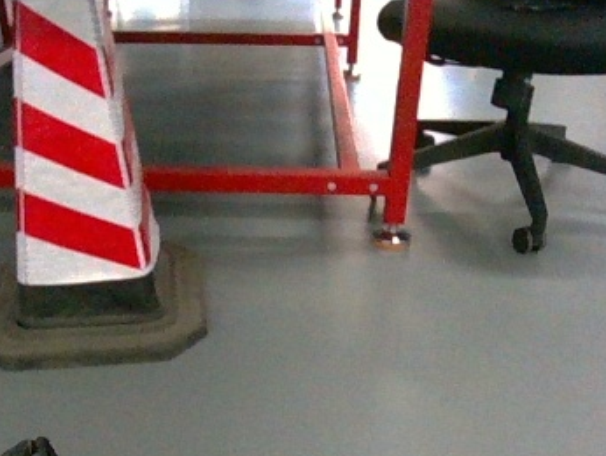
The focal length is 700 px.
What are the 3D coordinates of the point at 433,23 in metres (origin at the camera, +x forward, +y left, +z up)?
(1.361, -0.239, 0.376)

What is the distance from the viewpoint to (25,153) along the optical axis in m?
0.997

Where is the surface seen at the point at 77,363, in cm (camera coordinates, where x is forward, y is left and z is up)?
(103.9, 34.5, -20.8)

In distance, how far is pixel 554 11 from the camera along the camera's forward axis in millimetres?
1432

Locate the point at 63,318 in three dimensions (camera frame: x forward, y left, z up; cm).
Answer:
(107.7, 37.8, -14.2)

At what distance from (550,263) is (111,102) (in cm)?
88.6

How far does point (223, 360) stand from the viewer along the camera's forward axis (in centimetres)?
107.0

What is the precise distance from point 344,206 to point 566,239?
1.573 feet

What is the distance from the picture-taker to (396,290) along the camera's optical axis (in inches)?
50.46

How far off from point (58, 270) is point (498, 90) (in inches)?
38.24

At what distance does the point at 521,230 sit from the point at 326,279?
1.368ft

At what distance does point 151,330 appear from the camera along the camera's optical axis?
1.083 meters

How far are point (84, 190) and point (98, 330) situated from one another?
221 millimetres

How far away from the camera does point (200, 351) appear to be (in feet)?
3.568

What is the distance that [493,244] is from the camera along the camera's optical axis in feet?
4.799

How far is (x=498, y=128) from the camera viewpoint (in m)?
1.632

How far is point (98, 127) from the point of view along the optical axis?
1.008 meters

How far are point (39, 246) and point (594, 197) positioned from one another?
127.3cm
